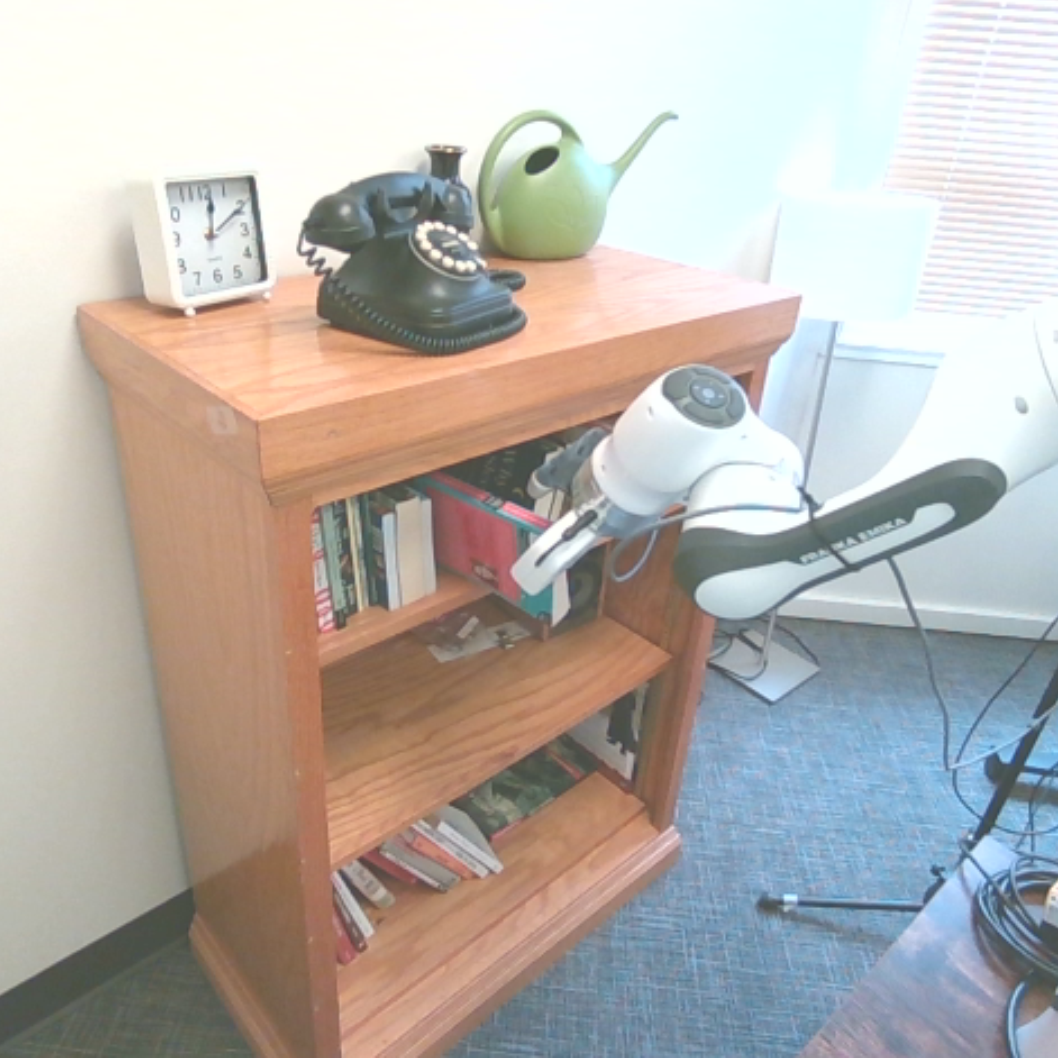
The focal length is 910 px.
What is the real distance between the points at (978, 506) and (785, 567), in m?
0.14
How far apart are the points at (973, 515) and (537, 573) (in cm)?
36.9
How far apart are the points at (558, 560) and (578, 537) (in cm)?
3.0
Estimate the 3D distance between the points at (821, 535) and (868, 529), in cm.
3.3
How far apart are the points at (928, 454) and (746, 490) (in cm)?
15.0
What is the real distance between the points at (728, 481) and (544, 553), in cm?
17.6
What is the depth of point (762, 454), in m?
0.77
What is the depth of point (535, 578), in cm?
86.8
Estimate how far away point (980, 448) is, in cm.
62.5
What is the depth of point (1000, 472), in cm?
62.9
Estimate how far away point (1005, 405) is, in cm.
61.6
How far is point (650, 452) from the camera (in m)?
0.76
